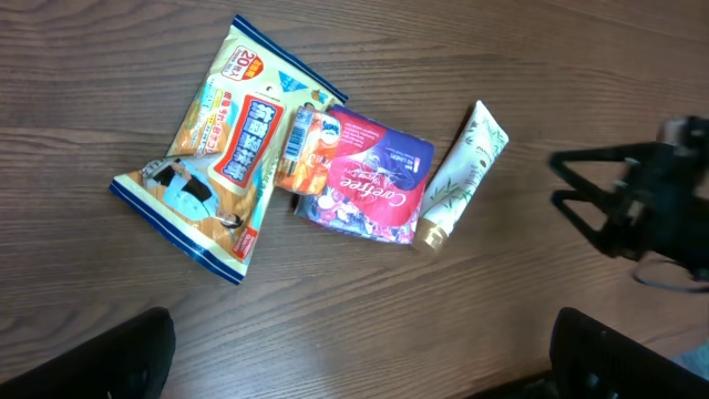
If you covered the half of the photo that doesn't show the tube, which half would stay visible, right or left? Right
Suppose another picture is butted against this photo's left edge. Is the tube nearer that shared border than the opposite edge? No
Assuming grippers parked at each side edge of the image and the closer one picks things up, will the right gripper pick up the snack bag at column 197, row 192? No
